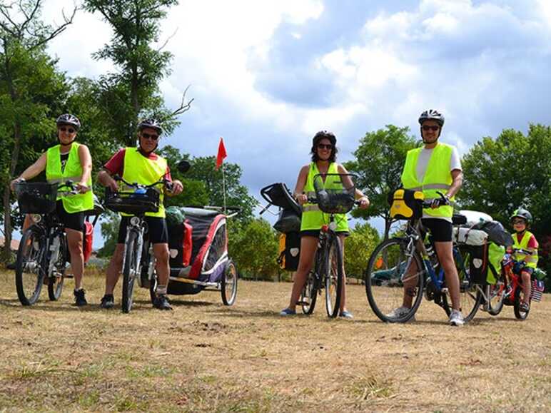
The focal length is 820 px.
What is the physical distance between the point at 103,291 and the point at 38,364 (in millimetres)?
8126

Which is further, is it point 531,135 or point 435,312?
point 531,135

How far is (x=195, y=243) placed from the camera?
10.2 meters

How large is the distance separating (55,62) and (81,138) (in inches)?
233

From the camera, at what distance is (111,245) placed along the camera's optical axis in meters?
70.4

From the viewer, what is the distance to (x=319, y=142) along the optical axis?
8.59 metres

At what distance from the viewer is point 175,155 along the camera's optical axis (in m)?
65.0

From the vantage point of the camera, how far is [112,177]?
848 centimetres

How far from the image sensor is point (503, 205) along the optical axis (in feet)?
164

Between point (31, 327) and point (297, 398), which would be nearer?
point (297, 398)

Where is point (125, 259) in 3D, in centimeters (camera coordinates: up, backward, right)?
(-52, -792, -145)

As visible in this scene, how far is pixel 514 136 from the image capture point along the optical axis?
171 feet

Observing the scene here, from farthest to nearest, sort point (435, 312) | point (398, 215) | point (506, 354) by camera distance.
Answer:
point (435, 312) → point (398, 215) → point (506, 354)

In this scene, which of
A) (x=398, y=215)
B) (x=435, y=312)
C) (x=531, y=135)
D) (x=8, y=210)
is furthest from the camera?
(x=531, y=135)

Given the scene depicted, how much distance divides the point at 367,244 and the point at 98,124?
33762 millimetres

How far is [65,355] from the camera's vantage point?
493 cm

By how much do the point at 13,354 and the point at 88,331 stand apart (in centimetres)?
134

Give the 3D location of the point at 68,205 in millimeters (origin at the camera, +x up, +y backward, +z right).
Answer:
(15, -8609, -2164)

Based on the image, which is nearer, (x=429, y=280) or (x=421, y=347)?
(x=421, y=347)

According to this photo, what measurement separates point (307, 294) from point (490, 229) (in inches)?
85.6

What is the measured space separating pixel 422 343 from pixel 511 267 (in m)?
5.98

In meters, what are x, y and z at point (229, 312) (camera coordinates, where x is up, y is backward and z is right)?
(-1.17, -9.06, -0.51)

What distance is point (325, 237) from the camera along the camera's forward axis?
28.1 ft
